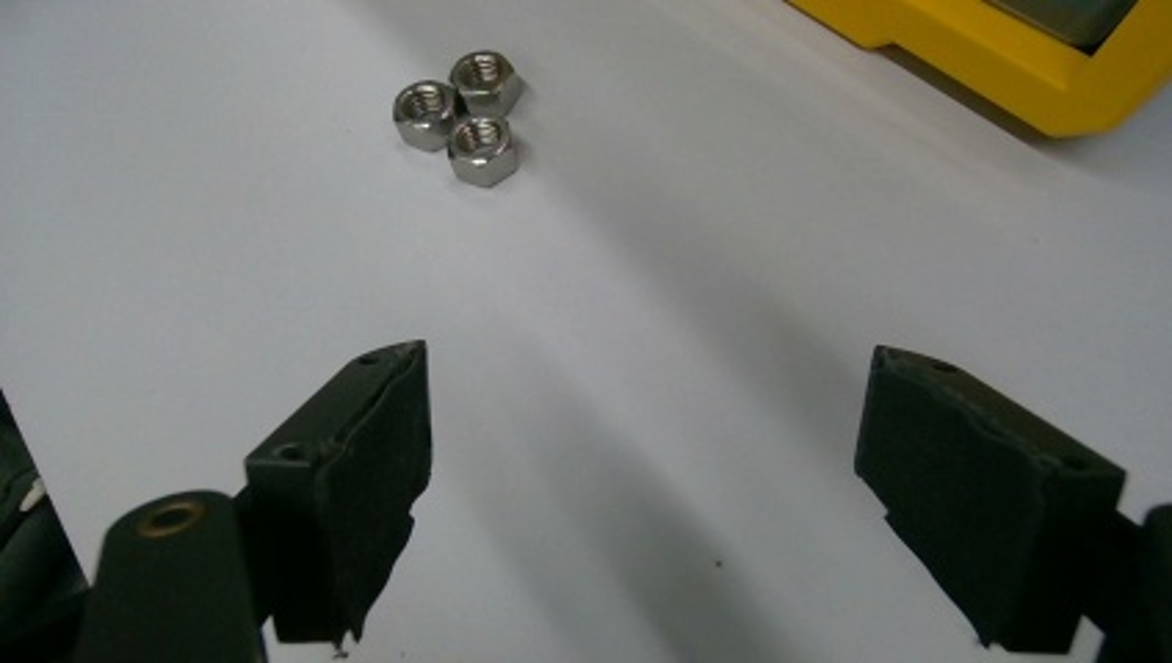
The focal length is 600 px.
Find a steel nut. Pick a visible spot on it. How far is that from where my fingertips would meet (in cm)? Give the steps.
Where the fingertips would meet: pixel (632, 377), depth ≈ 11.2 cm
Steel nut: pixel (485, 81), depth ≈ 21.2 cm
Ahead = object depth - fingertip depth = 21.2 - 11.2 = 10.0 cm
Right of the fingertips ≈ -4.4 cm
Down from the fingertips ≈ -9.7 cm
Total distance = sqrt(ahead^2 + right^2 + down^2) = sqrt(10.0^2 + (-4.4)^2 + (-9.7)^2) = 14.6 cm
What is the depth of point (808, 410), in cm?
15.7
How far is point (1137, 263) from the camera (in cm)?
16.9
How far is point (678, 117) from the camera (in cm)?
20.1
